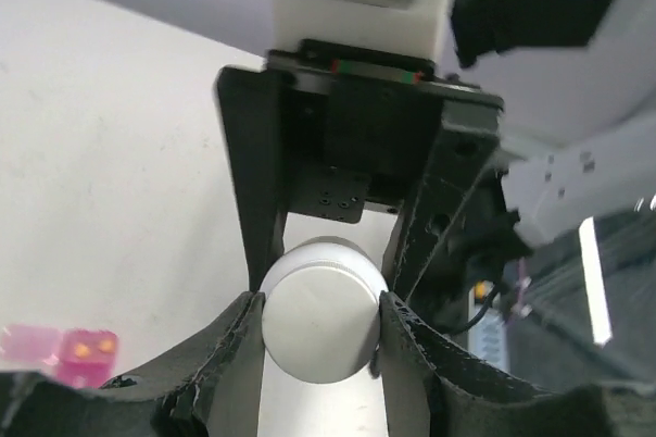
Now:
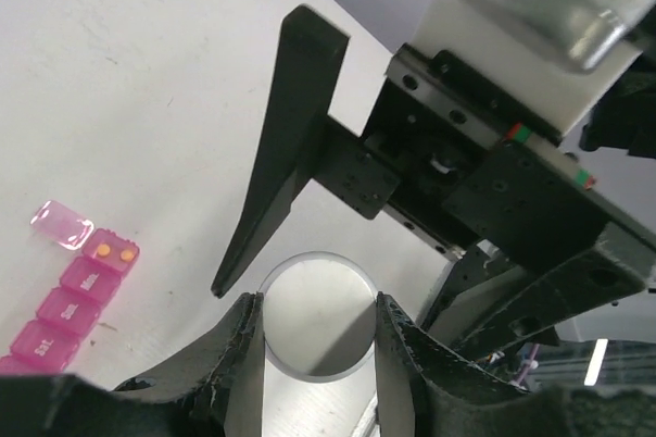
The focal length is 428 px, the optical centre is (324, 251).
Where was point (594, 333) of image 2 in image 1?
[556, 226]
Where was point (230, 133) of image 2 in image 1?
[158, 193]
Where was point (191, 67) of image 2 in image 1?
[97, 150]
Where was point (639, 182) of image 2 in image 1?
[543, 83]
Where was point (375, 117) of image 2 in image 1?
moved
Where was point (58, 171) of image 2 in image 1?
[6, 296]
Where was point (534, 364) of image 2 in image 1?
[526, 283]
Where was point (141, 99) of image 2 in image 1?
[61, 197]
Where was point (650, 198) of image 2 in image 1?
[558, 93]
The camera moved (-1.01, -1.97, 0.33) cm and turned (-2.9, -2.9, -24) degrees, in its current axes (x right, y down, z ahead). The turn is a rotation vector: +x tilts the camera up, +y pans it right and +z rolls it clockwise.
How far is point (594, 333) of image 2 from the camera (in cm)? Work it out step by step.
Match in image 1: (556, 226)
Lens distortion: small
Without the rotation = (556, 226) rotated by (2.9, 2.9, 24) degrees = (578, 308)
Disparity in y = 308 - 333 = -25 px
Pixels from centre = 308 - 251 = 57 px
Depth = (focal length × move down - pixels from centre × move ahead) / disparity = (428 × (-1.97) - 57 × 0.33) / (-25) = (-843.16 - 18.81) / (-25) = -861.97 / (-25) = 34.5 cm
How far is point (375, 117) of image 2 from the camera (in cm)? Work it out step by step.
Match in image 1: it moved, so can't triangulate
Depth ≈ 17.8 cm
